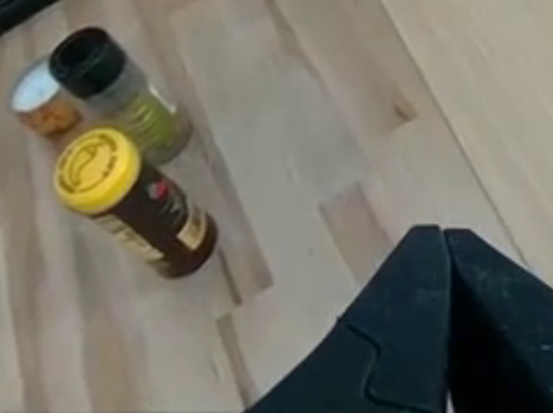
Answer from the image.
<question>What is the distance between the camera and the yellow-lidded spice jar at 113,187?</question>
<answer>The estimated depth of the yellow-lidded spice jar at 113,187 from the camera is 40.8cm.</answer>
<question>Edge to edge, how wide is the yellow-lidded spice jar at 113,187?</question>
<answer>A gripper closing on the yellow-lidded spice jar at 113,187 needs an opening of about 4.2cm.</answer>
